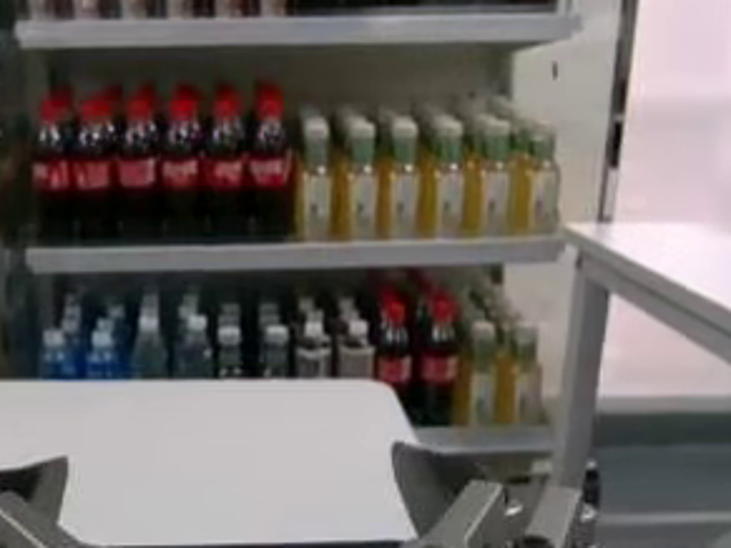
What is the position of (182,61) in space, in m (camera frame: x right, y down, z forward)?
(-0.351, -0.404, 1.558)

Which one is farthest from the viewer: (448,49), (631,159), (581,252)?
(631,159)

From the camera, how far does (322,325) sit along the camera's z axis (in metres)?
1.47

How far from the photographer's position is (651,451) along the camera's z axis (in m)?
2.00

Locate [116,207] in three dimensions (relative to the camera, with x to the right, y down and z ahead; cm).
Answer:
(-41.1, -11.0, 133.1)

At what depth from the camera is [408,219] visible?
1.40m

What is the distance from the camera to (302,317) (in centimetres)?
148.2

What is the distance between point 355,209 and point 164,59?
1.644 feet

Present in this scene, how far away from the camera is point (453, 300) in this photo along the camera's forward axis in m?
1.51

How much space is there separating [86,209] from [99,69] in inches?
13.95

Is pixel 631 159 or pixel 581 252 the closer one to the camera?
pixel 581 252

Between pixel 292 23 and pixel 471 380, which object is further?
pixel 471 380

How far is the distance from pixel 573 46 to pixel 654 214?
48.2cm

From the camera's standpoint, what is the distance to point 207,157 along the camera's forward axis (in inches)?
52.28

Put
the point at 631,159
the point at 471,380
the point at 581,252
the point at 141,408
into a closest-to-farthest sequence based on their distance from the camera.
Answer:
the point at 141,408 → the point at 581,252 → the point at 471,380 → the point at 631,159

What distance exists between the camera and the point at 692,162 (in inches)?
78.07

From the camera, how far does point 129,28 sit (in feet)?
4.11

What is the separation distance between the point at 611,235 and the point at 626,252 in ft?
0.31

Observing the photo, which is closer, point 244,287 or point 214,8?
point 214,8

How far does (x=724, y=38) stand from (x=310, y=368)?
118.4 cm

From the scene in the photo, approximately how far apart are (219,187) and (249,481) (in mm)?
869

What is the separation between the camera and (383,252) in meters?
1.38

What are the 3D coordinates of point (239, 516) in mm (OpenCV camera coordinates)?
(-75, 144, 488)
